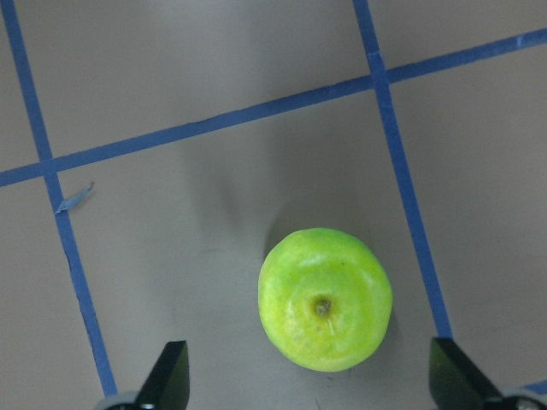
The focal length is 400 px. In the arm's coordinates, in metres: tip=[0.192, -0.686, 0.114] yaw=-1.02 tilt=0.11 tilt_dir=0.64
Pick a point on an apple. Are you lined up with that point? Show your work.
Apple: at (326, 296)
Where the gripper would land: (300, 309)
Error right in the picture ≈ 0.014 m
Error up in the picture ≈ 0.008 m
Picture right, in the arm's axes = (cos(yaw), sin(yaw)) = (cos(-1.02), sin(-1.02)) = (0.523, -0.852)
Picture up, in the arm's axes = (-sin(yaw), cos(yaw)) = (0.852, 0.523)
Move = error right × picture right + error up × picture up = 0.014 × (0.523, -0.852) + 0.008 × (0.852, 0.523) = (0.014, -0.008) m
New position = tip + move = (0.192, -0.686) + (0.014, -0.008) = (0.206, -0.694) m
Distance to move = √(0.014² + (-0.008)²) = 0.016 m
Lined up (within 0.02 m)? 0.016 < 0.02, so yes
